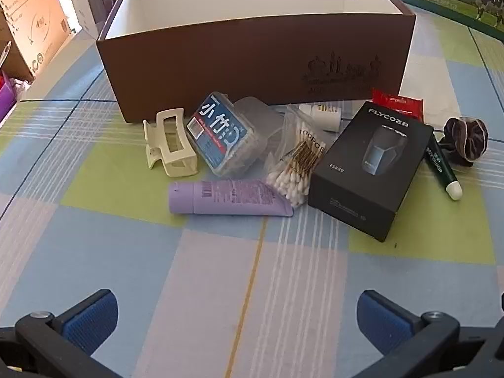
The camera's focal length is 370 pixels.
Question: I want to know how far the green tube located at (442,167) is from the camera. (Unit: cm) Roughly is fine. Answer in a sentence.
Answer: The distance from the camera to the green tube located at (442,167) is 33 centimeters.

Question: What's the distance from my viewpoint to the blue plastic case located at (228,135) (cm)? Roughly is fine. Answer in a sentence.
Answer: In camera coordinates, the blue plastic case located at (228,135) has a depth of 34 centimeters.

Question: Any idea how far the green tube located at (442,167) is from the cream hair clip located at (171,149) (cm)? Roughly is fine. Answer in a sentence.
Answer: A straight line from the green tube located at (442,167) to the cream hair clip located at (171,149) would be 28 centimeters long.

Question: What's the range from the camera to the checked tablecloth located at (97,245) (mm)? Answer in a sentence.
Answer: The checked tablecloth located at (97,245) has a depth from the camera of 326 millimeters.

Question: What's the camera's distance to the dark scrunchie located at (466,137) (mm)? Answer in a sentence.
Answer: In this image, the depth of the dark scrunchie located at (466,137) is roughly 310 millimeters.

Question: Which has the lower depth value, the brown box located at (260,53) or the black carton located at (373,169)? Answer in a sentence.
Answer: Of the brown box located at (260,53) and the black carton located at (373,169), the shallower in depth is the black carton.

